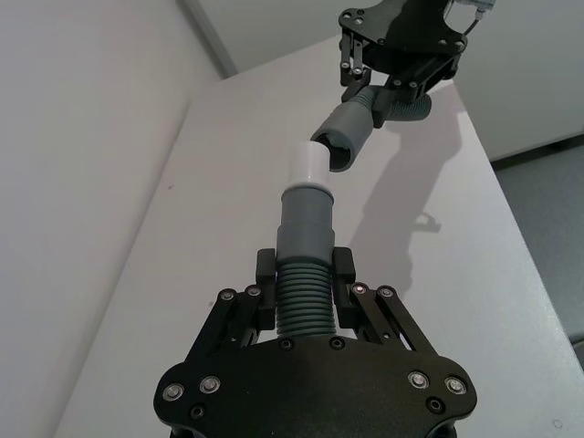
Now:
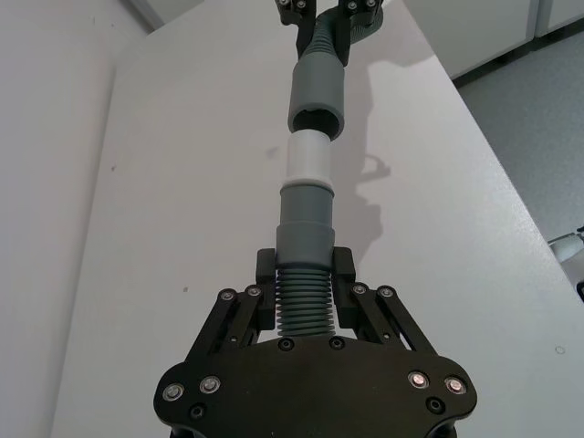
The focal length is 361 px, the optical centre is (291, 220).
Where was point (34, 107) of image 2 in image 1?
[117, 126]
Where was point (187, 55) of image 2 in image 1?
[253, 101]
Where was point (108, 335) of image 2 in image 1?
[133, 332]
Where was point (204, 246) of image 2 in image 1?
[235, 268]
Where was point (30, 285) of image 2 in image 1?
[78, 275]
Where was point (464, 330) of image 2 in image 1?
hidden
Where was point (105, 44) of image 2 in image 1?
[185, 83]
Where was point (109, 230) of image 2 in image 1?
[154, 240]
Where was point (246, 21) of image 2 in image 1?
[310, 80]
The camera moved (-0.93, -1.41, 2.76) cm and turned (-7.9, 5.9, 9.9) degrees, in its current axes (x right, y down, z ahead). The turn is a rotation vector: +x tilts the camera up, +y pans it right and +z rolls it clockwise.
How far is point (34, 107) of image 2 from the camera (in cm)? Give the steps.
Same point in image 1: (117, 126)
Lens distortion: small
Corrected for the turn = (117, 126) rotated by (7.9, -5.9, -9.9) degrees = (40, 102)
Disparity in x = 40 − 34 = 6 px, too small to triangulate
Depth by eye ≈ 47.0 cm
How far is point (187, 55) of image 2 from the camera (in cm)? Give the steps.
Same point in image 1: (253, 101)
Lens distortion: small
Corrected for the turn = (253, 101) rotated by (7.9, -5.9, -9.9) degrees = (186, 52)
Disparity in y = 52 − 55 = -3 px, too small to triangulate
Depth by eye ≈ 57.8 cm
